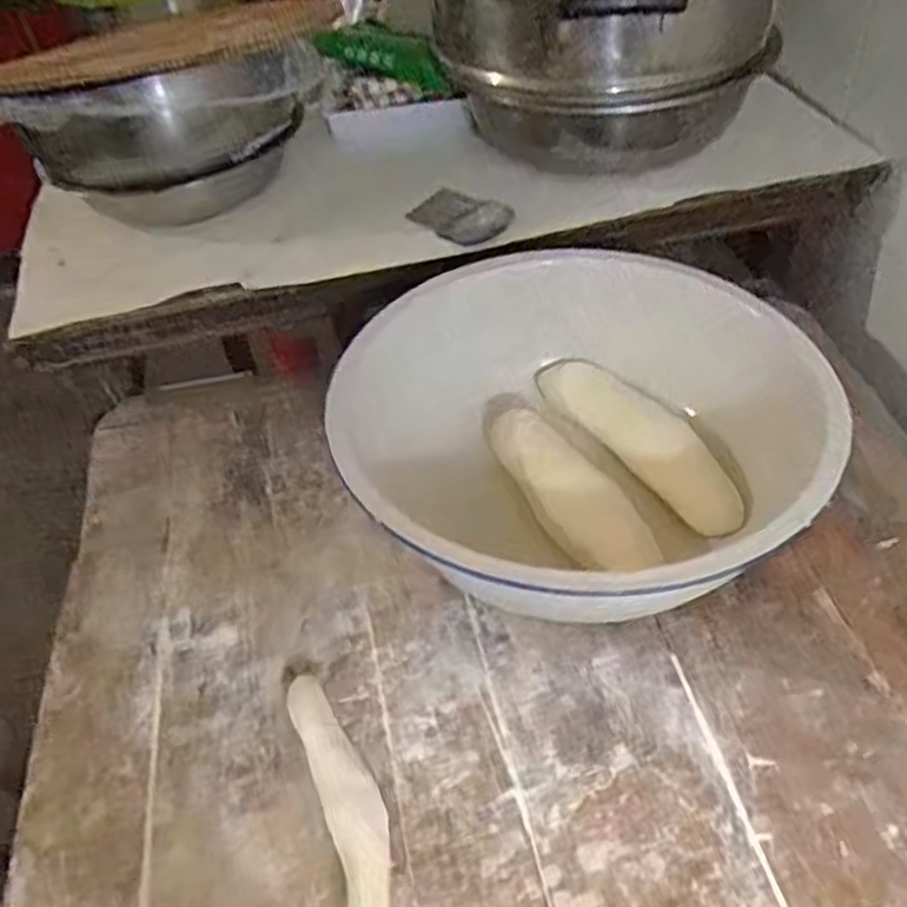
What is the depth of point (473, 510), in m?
0.601
